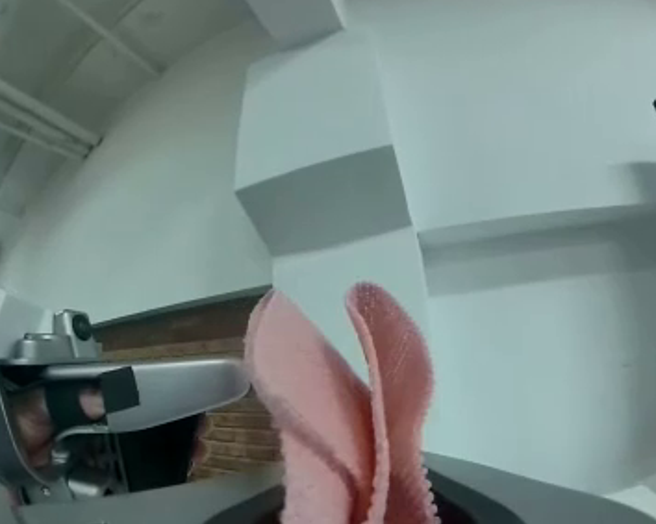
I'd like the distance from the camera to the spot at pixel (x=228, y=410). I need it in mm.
~973 mm

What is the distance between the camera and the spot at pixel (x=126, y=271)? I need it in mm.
~1213 mm

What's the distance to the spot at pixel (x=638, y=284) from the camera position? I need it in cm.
~52 cm

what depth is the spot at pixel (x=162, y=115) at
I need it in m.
~1.48 m

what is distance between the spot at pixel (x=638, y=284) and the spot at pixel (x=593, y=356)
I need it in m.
~0.27 m

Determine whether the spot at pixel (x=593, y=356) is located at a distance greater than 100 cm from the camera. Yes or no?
No

